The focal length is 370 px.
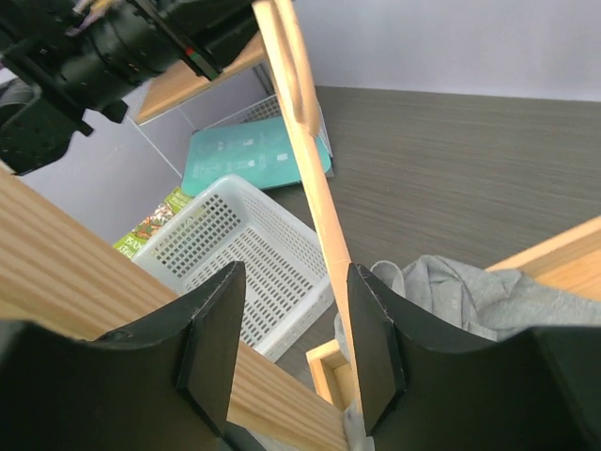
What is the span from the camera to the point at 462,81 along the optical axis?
719mm

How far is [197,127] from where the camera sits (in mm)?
921

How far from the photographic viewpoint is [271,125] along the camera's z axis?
876 mm

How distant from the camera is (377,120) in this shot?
78.6cm

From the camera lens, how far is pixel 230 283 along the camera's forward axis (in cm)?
11.8

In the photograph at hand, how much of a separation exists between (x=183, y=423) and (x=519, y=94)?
0.78 m

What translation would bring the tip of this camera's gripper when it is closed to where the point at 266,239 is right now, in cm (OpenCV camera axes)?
(-6.5, 0.9, 54.9)

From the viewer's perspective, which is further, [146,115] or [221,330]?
[146,115]

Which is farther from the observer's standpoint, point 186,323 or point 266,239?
point 266,239

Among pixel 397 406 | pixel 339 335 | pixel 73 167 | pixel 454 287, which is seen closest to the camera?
pixel 397 406

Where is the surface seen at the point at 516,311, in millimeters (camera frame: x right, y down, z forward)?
(243, 98, 413)

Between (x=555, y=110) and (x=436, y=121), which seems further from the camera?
(x=436, y=121)

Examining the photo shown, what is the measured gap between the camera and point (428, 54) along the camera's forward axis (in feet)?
2.35

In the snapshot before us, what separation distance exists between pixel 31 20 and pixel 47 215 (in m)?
0.21

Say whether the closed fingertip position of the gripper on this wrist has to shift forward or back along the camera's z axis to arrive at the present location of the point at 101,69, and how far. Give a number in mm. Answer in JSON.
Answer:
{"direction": "forward", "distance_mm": 133}

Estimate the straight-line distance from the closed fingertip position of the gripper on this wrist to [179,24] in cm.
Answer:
19.5

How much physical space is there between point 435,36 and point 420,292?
0.51m

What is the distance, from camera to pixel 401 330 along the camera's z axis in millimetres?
79

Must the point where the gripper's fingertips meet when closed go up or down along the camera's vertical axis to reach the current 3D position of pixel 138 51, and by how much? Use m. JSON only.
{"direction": "up", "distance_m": 0.147}

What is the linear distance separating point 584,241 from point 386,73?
1.800 ft

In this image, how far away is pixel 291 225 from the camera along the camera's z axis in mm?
553

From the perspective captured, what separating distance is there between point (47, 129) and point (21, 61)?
0.168 feet

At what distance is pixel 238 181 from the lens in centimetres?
67.9

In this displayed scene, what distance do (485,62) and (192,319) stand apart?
751 mm

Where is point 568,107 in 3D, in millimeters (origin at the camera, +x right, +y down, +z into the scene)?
(445, -196, 607)

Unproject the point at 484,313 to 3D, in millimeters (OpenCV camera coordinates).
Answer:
(209, 101, 418)

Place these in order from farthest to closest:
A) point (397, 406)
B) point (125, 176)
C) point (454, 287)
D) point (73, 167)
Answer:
point (125, 176)
point (73, 167)
point (454, 287)
point (397, 406)
